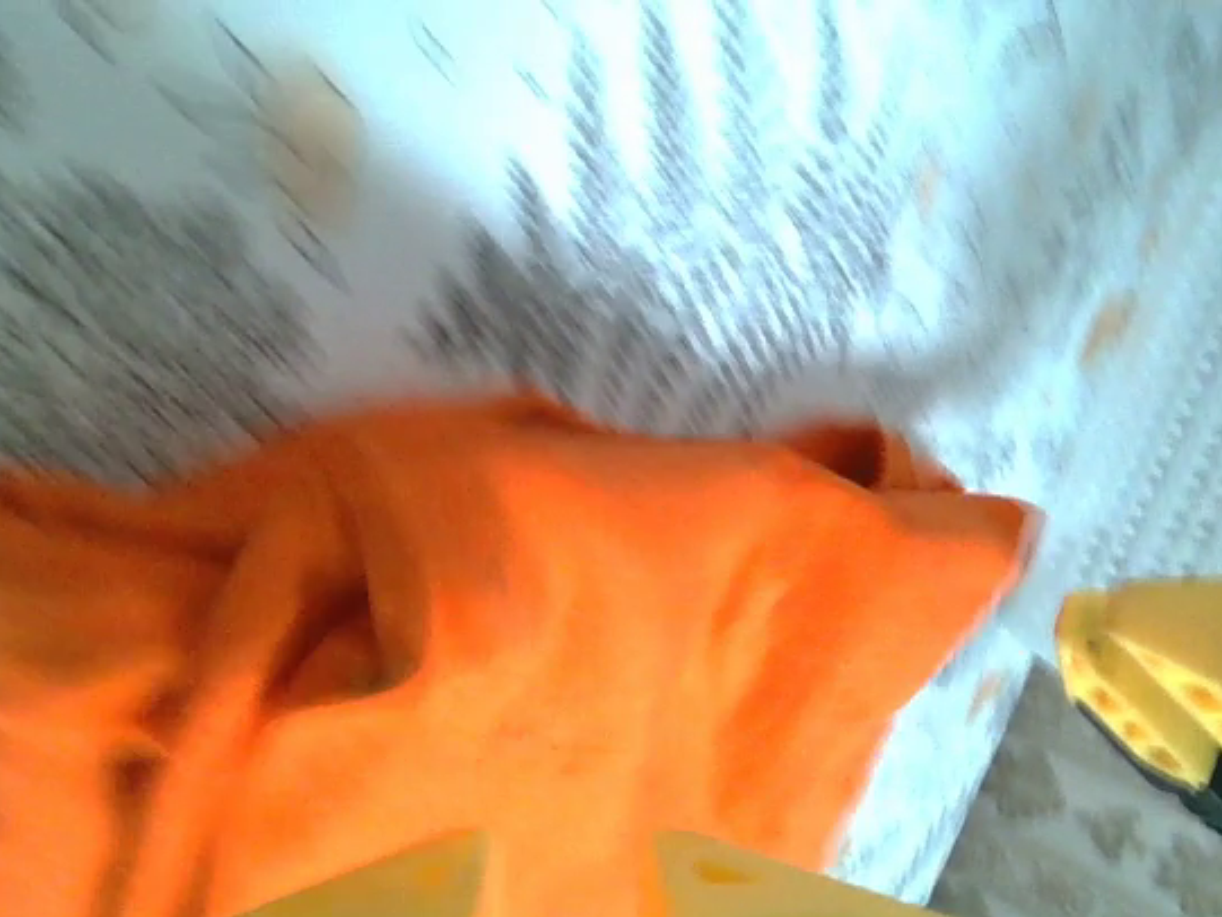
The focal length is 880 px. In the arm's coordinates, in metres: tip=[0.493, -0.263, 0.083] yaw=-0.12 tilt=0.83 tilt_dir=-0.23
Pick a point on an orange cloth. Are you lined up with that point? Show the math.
Orange cloth: at (400, 626)
Going straight down, the gripper lands at: (383, 725)
Error right in the image ≈ 0.004 m
Error up in the image ≈ 0.014 m
Image right, in the arm's axes = (cos(yaw), sin(yaw)) = (cos(-0.12), sin(-0.12)) = (0.993, -0.120)
Image up, in the arm's axes = (-sin(yaw), cos(yaw)) = (0.120, 0.993)
Move = error right * image right + error up * image up = 0.004 * (0.993, -0.120) + 0.014 * (0.120, 0.993) = (0.006, 0.013) m
New position = tip + move = (0.493, -0.263) + (0.006, 0.013) = (0.499, -0.250) m
Distance to move = sqrt(0.006^2 + 0.013^2) = 0.014 m
Lined up (within 0.02 m)? 0.014 < 0.02, so yes
